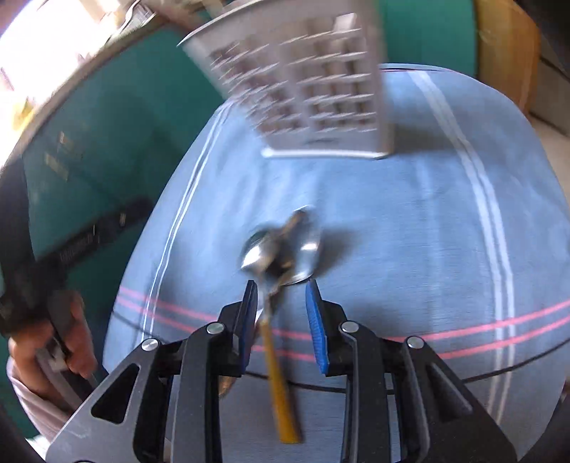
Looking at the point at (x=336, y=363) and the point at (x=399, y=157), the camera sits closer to the point at (x=336, y=363).
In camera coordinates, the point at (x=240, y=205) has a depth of 8.8 inches.
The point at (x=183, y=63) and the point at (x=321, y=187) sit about 29.0 inches from each other.
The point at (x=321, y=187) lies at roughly 7.8 inches from the camera.
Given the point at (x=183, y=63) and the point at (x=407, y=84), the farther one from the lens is the point at (x=183, y=63).
